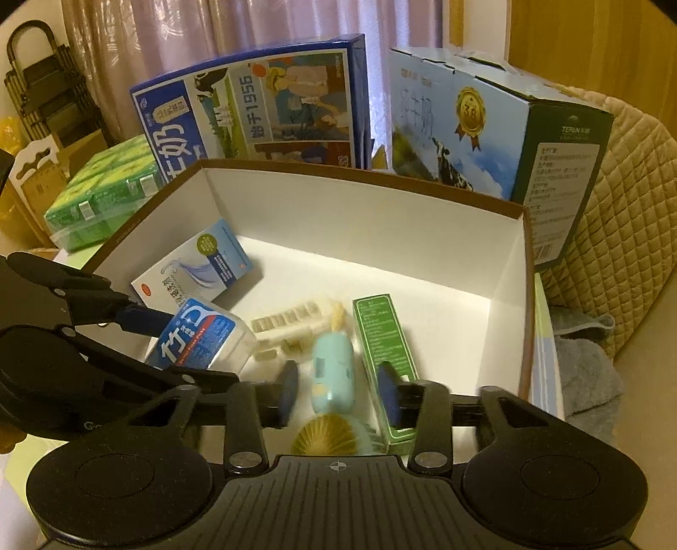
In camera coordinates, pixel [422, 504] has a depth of 0.04 m.
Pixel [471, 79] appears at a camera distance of 0.21 m.
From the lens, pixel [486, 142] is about 0.23 m away.
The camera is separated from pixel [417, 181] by 0.25 m.
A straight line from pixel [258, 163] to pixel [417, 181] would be 0.16 m long.
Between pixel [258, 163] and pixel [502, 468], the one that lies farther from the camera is pixel [258, 163].
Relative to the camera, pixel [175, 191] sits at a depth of 0.30 m.
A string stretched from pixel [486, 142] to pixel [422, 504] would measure 0.27 m.
